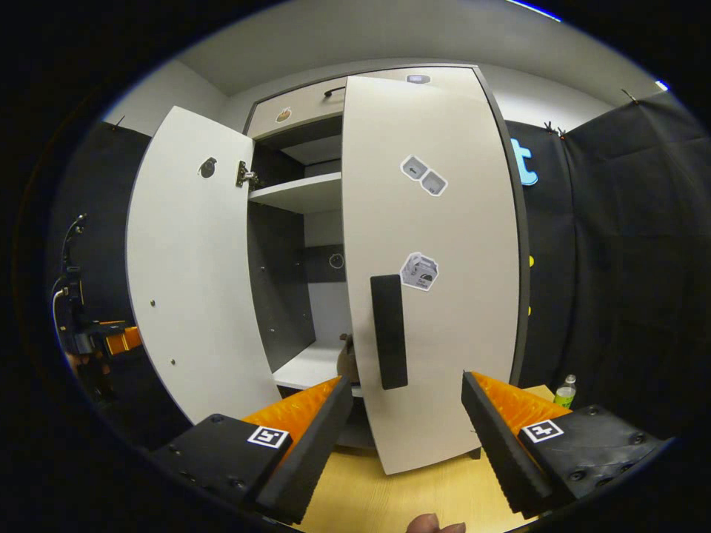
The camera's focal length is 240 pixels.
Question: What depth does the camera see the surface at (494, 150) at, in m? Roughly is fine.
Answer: 0.29

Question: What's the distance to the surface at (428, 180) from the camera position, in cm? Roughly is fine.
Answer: 31

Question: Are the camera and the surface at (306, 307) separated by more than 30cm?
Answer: Yes

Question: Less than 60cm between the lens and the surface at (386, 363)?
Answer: Yes

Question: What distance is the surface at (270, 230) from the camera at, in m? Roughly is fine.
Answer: 0.54

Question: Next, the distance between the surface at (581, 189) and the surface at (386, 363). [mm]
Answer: 1223

